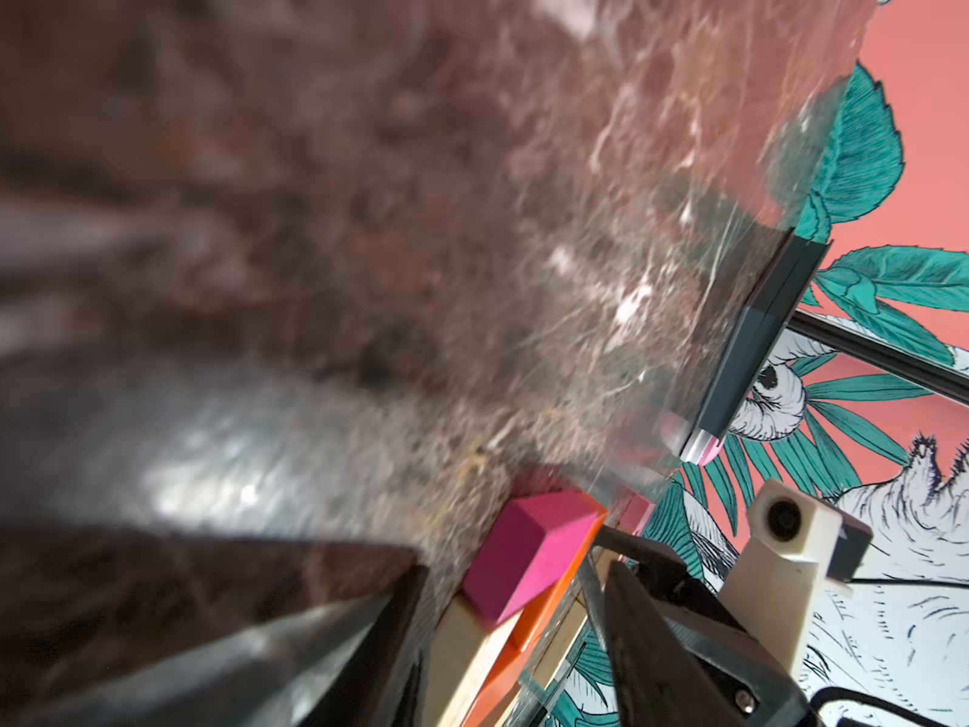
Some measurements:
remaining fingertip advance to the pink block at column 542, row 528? About 1.8 centimeters along the axis.
